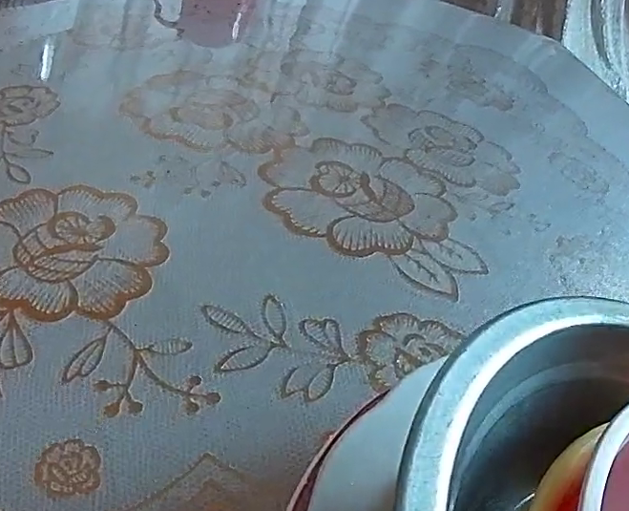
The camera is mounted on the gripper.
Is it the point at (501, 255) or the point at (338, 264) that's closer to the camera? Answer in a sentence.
Out of the point at (501, 255) and the point at (338, 264), closest to the camera is the point at (338, 264).
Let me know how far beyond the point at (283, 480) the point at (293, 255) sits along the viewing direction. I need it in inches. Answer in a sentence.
Relative to the camera, the point at (293, 255) is deeper than the point at (283, 480) by 3.5in.
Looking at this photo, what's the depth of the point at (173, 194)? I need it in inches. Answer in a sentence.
The camera sees the point at (173, 194) at a depth of 11.0in.
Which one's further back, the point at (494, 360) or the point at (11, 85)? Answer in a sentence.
Of the point at (494, 360) and the point at (11, 85), the more remote from the camera is the point at (11, 85).
